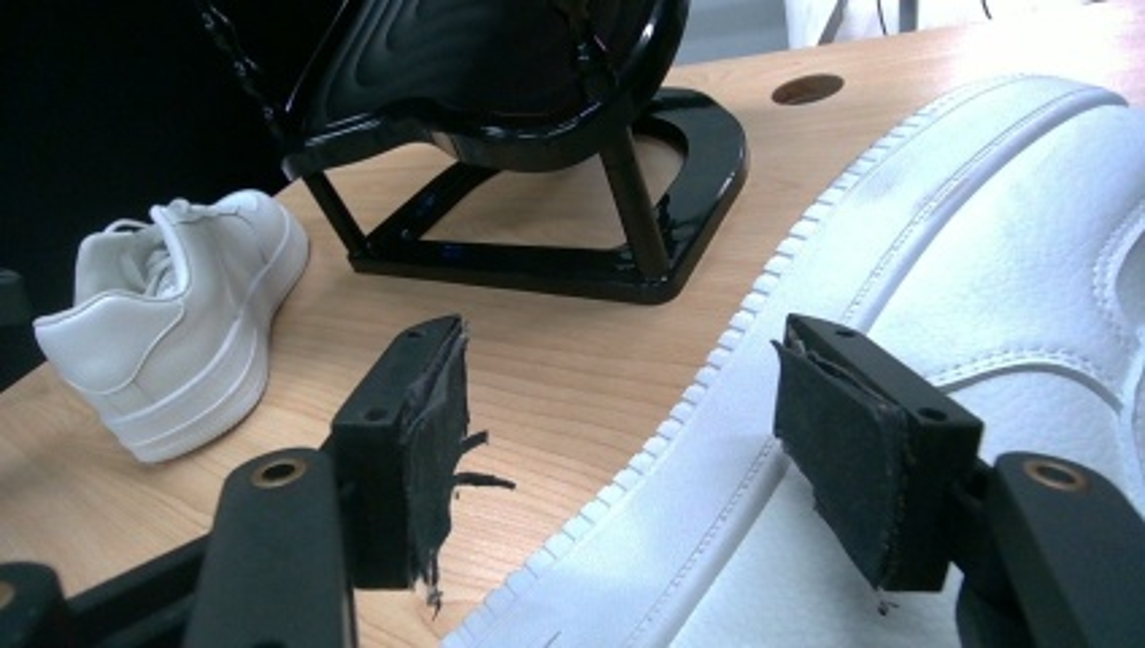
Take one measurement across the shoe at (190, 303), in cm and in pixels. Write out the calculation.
Physical size ~ 18.8 cm
Edges: (85, 399), (290, 215)
Size in pixels = sqrt((290 - 85)**2 + (399 - 215)**2) = 275 px
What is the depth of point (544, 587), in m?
0.11
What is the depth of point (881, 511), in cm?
7.1
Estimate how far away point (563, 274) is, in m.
0.33
